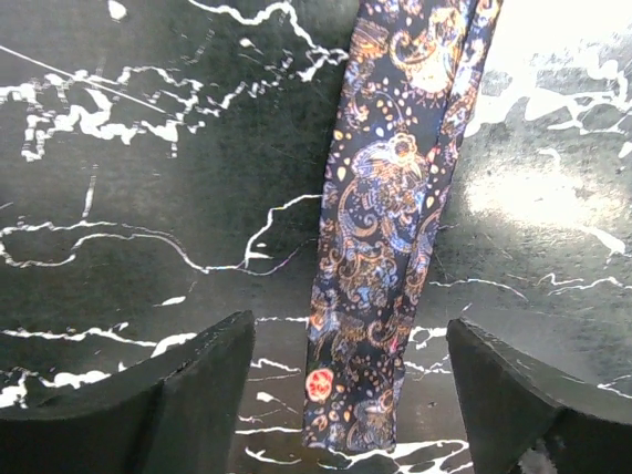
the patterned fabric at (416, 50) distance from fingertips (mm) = 89
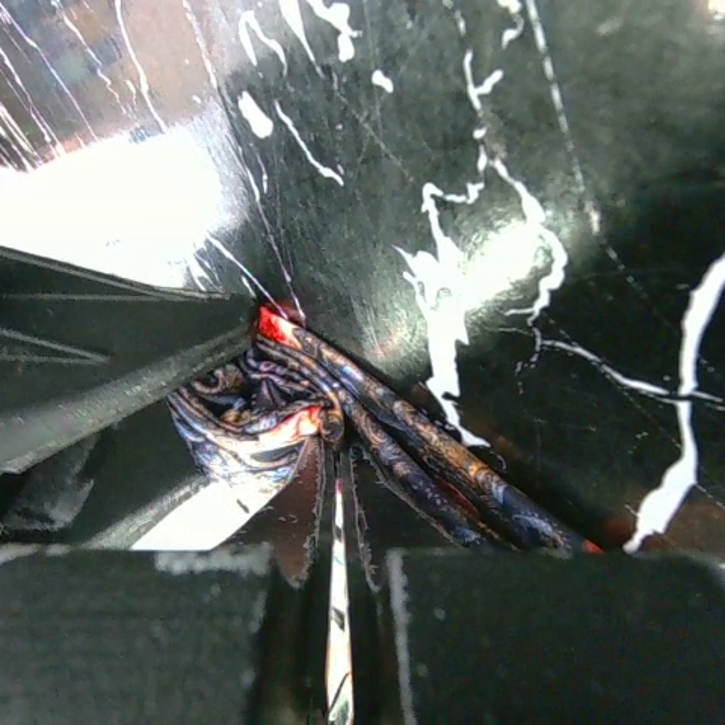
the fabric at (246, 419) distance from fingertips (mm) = 24
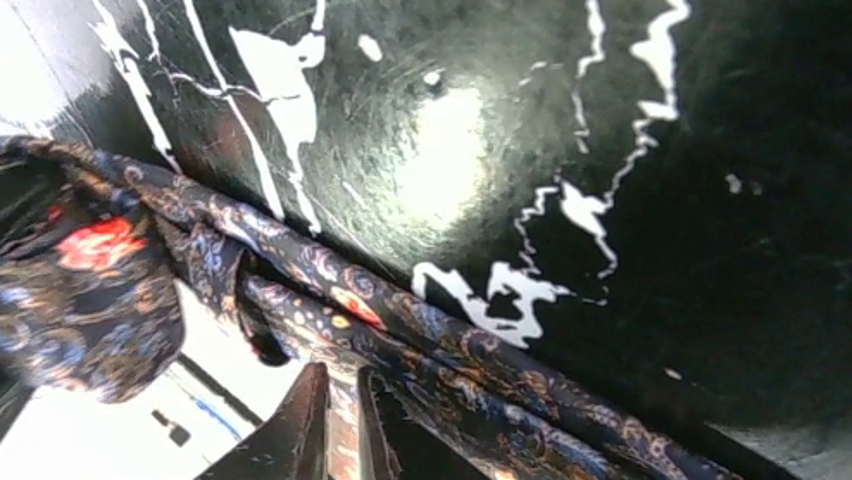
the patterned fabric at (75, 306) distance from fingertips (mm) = 64
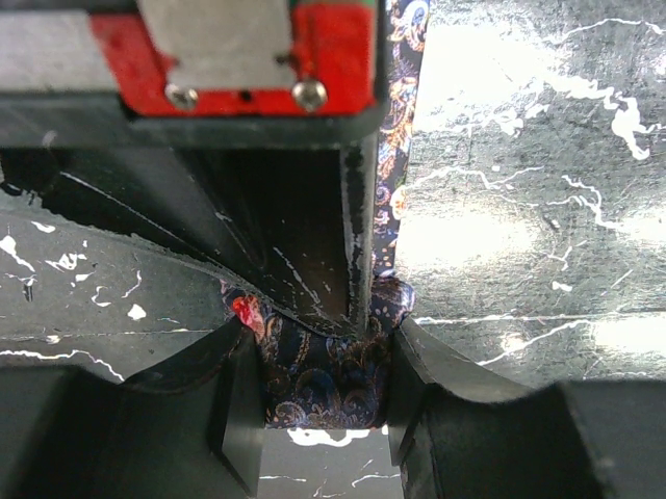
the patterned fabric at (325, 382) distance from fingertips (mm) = 43
